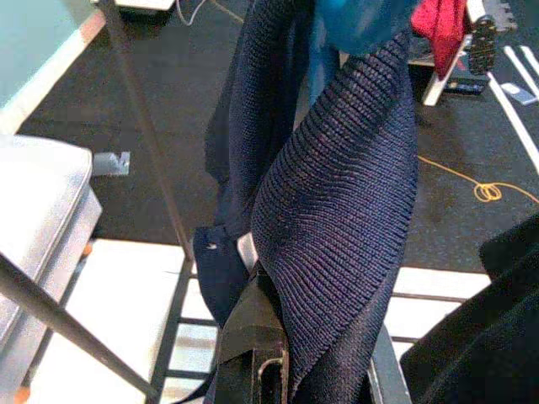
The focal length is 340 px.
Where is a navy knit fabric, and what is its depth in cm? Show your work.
Location: (332, 210)
Edge pixels: (257, 194), (407, 227)
Apparent span = sqrt((407 - 257)^2 + (227 - 194)^2) = 154 px
Actual span: about 3.1 cm
Depth = focal length * actual span / apparent span = 340 * 3.1 / 154 = 6.8 cm
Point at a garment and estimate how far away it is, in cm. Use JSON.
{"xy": [439, 20], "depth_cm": 101.6}
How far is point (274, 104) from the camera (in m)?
0.10
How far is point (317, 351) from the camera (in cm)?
6.4
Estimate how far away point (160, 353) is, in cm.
83.5
